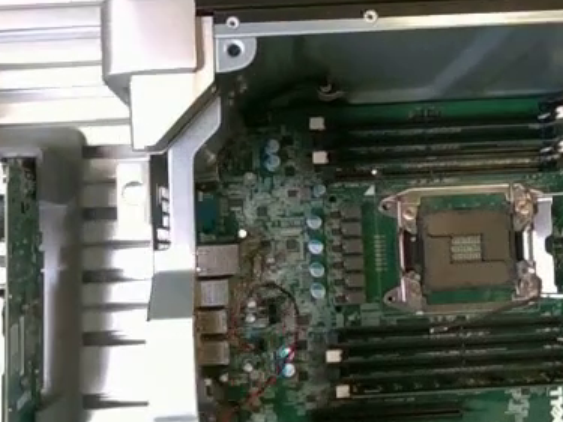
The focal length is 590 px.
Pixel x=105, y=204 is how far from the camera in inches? It's roughly 14.9 in from the lens.
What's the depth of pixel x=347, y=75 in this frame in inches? It's 11.9 in away.
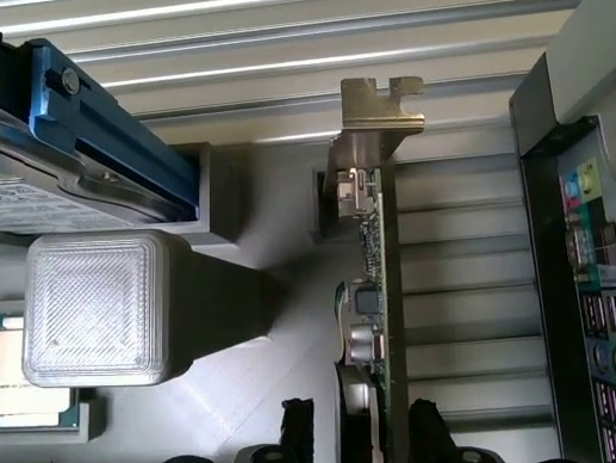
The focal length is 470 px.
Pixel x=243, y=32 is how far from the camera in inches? It's roughly 9.9 in from the lens.
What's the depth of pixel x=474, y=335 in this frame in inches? It's 8.5 in away.
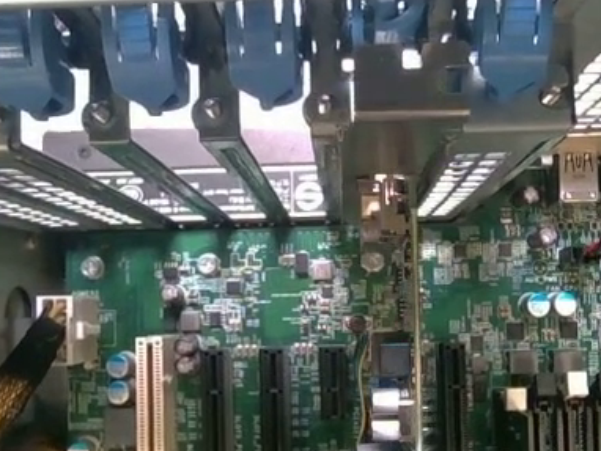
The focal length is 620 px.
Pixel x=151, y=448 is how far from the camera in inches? It's roughly 8.0 in from the lens.
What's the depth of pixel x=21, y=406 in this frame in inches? It's 6.2 in away.
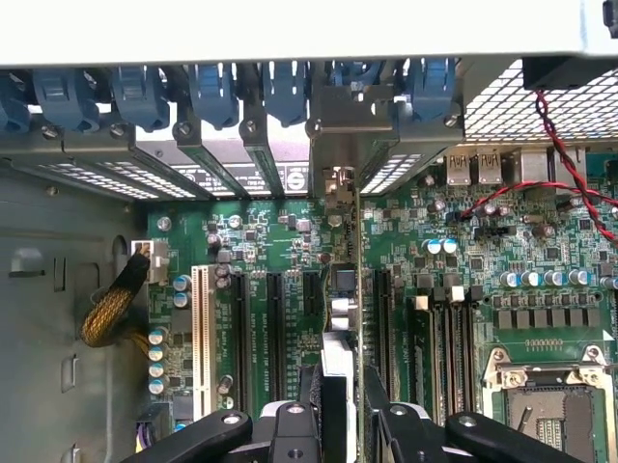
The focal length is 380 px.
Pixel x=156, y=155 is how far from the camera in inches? It's roughly 5.2 in from the lens.
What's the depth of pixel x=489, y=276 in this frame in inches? It's 8.8 in away.
